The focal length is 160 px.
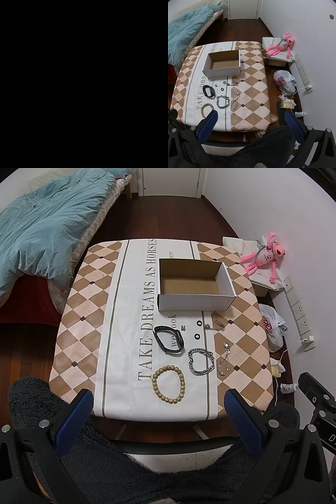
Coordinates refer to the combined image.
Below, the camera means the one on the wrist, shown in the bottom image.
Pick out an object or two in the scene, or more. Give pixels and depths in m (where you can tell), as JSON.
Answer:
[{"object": "teal quilt", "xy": [25, 240]}, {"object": "empty white cardboard box", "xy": [194, 302], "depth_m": 0.361}, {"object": "wooden bead bracelet", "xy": [169, 383]}, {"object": "black wristband", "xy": [169, 340], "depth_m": 0.366}, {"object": "checkered cloth", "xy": [79, 312], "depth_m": 0.376}, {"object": "silver chain bracelet", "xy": [201, 361]}]

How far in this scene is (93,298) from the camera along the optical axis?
1.300ft

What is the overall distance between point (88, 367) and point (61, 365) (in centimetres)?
7.8

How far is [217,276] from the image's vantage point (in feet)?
1.397

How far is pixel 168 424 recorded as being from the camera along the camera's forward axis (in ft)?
2.195

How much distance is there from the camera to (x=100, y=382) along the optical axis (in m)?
0.316

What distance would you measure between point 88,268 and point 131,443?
53.0cm

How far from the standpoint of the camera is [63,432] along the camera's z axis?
2.29 inches

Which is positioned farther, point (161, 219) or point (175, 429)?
point (161, 219)

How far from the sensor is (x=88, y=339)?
35.1cm

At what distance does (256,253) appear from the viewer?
0.808 m

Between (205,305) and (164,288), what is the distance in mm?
123

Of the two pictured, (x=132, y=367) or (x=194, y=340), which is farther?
(x=194, y=340)

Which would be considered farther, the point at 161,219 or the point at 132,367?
the point at 161,219

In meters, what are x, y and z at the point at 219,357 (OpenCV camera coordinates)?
(0.121, 0.050, 0.358)

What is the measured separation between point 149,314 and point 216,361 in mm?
197

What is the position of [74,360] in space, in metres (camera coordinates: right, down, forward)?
(-0.221, 0.057, 0.328)

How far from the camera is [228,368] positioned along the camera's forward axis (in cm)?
34.9
